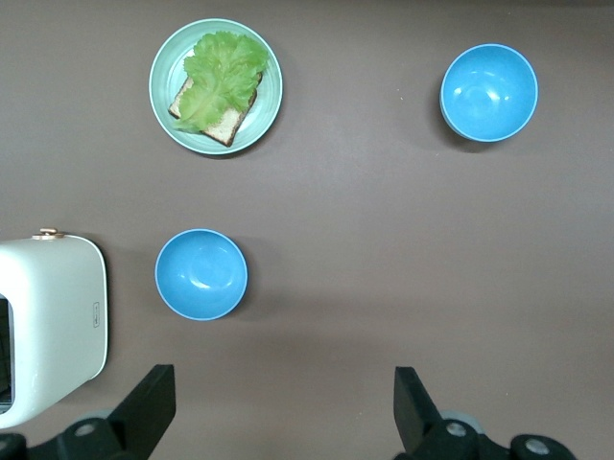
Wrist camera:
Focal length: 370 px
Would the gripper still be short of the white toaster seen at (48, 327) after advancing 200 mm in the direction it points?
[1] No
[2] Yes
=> 2
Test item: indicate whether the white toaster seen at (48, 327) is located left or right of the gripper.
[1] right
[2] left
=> 2
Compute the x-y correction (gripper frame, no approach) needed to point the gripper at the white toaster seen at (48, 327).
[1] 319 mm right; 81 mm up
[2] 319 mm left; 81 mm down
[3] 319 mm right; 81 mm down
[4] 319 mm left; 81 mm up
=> 2
